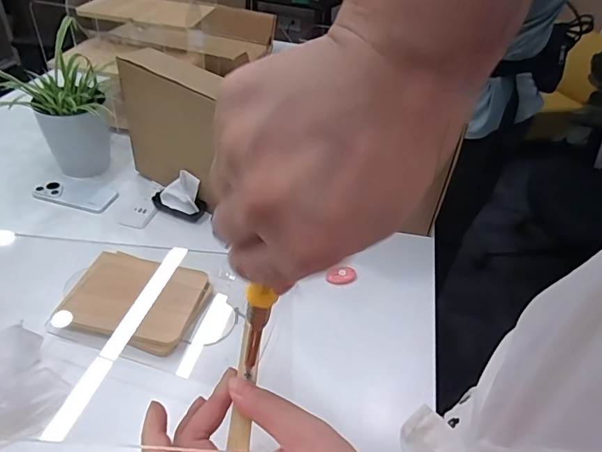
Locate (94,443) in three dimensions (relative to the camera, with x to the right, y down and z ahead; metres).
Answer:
(-0.250, 0.264, 0.543)

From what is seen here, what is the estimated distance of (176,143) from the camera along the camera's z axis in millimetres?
831

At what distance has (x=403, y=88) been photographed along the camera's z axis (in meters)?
0.14

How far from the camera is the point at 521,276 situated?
171.4 cm

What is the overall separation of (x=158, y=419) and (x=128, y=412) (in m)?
0.37

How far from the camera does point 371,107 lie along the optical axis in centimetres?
14.4

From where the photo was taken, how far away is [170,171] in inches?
34.80

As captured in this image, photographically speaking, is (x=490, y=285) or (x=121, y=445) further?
(x=490, y=285)

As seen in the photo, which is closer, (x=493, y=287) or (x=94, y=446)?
(x=94, y=446)

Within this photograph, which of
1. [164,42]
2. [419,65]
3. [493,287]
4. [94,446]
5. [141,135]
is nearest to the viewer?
[419,65]

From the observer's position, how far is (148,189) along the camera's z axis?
0.92m

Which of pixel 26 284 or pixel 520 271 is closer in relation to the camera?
pixel 26 284

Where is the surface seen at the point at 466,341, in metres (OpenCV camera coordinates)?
(0.585, 0.410, 1.589)

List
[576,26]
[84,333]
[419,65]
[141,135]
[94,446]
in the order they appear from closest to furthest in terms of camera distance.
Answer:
[419,65]
[94,446]
[84,333]
[141,135]
[576,26]

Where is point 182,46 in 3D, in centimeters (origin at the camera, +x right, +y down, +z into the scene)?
(-33.9, -51.1, 127.6)

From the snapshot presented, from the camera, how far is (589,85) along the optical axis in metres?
2.35

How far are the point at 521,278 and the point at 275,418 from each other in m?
1.70

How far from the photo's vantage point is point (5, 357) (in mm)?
589

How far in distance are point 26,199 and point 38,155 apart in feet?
0.52

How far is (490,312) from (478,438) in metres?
1.49

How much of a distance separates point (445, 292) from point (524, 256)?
0.33 meters

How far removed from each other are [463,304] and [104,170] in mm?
1306

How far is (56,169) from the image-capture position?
0.95 meters
